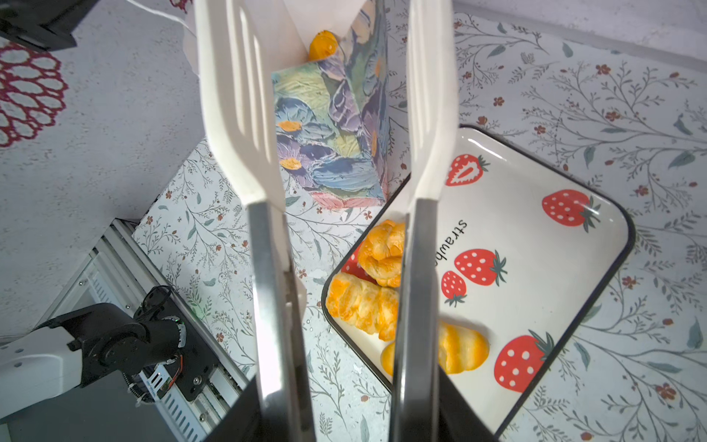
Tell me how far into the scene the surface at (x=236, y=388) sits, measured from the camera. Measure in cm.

Approximately 38.6cm.

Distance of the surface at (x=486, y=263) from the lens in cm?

Approximately 33.8cm.

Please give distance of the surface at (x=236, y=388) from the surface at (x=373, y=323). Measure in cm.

Approximately 25.4cm.

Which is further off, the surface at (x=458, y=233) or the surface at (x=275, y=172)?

The surface at (x=458, y=233).

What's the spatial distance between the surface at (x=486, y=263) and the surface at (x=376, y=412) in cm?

Approximately 23.8cm.

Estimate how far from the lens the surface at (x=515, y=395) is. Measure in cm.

Approximately 28.7cm.

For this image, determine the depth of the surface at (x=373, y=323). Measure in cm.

Approximately 31.3cm.

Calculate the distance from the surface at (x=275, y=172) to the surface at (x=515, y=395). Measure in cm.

Approximately 36.6cm.

